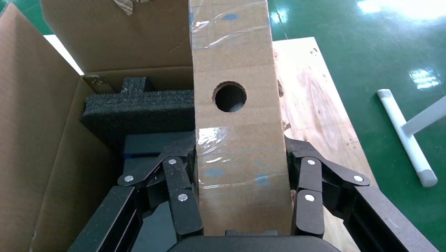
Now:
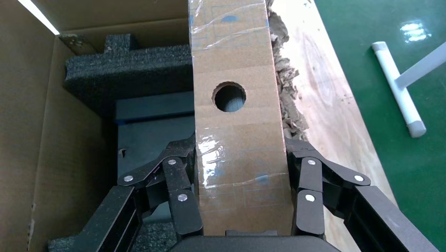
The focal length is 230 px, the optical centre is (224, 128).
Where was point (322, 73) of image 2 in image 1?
[327, 117]
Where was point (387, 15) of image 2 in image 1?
[391, 65]
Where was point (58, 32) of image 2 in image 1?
[82, 73]
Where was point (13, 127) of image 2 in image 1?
[30, 157]
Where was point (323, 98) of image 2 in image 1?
[328, 142]
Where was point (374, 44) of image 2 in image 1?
[379, 91]
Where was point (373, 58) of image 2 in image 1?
[379, 104]
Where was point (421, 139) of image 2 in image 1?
[432, 189]
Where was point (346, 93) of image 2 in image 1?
[352, 138]
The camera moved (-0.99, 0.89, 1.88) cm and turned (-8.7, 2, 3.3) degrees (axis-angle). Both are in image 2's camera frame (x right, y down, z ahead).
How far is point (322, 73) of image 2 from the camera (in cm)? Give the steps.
Match in image 1: (327, 117)
Lens distortion: small
Without the rotation = (327, 117) rotated by (8.7, -2, -3.3) degrees = (318, 76)
Parallax in x = 318 − 322 = -4 px, too small to triangulate
Depth by eye ≈ 103.9 cm
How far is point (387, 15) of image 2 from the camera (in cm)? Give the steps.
Match in image 1: (391, 65)
Lens distortion: small
Without the rotation = (391, 65) rotated by (8.7, -2, -3.3) degrees = (383, 18)
Parallax in x = 383 − 387 = -4 px, too small to triangulate
Depth by eye ≈ 128.5 cm
